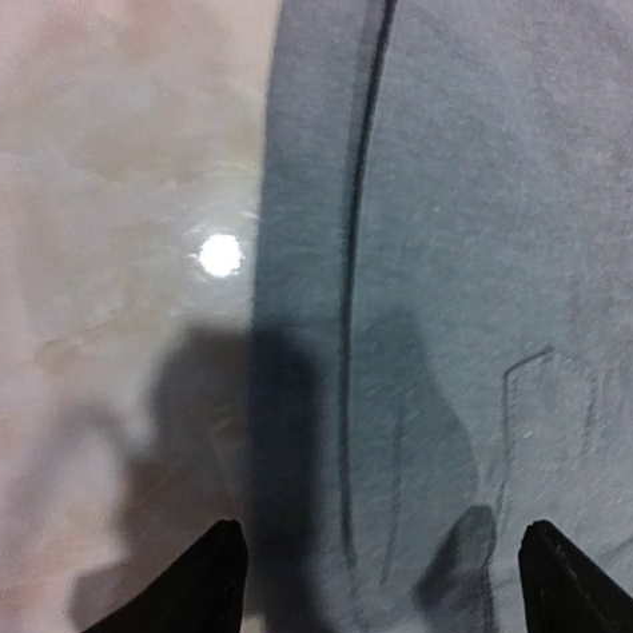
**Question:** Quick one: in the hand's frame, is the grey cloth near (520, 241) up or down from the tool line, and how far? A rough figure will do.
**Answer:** Up 5 cm.

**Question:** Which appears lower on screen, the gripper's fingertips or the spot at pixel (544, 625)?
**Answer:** The spot at pixel (544, 625).

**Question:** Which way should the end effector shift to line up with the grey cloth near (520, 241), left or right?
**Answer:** Right.

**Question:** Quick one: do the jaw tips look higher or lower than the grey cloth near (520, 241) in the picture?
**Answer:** Lower.

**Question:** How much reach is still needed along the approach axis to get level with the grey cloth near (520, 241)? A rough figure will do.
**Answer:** 6 cm.

